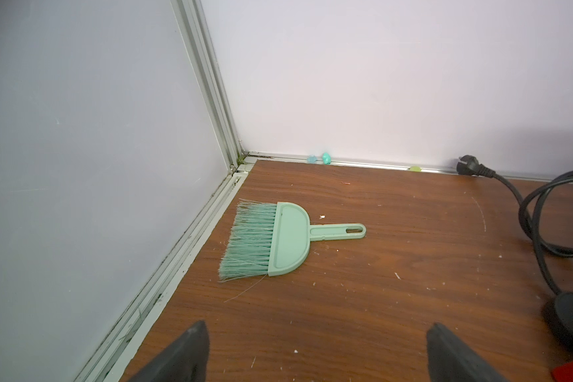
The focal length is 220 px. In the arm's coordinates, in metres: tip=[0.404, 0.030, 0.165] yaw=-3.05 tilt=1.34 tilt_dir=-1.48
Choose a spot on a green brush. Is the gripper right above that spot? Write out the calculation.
Green brush: pixel (272, 240)
Going straight down, the gripper lands: below the image
Gap right in the image ≈ -0.058 m
Gap up in the image ≈ 0.150 m
Image right, in the arm's axes = (cos(yaw), sin(yaw)) = (cos(-3.05), sin(-3.05)) = (-0.996, -0.091)
Image up, in the arm's axes = (-sin(yaw), cos(yaw)) = (0.091, -0.996)
Move = gap right × image right + gap up × image up = -0.058 × (-0.996, -0.091) + 0.150 × (0.091, -0.996) = (0.071, -0.144) m
New position = tip + move = (0.404, 0.030) + (0.071, -0.144) = (0.475, -0.114) m
Length of the move = √(0.071² + (-0.144)²) = 0.161 m
Lined up (within 0.02 m)? 0.161 ≥ 0.02, so no
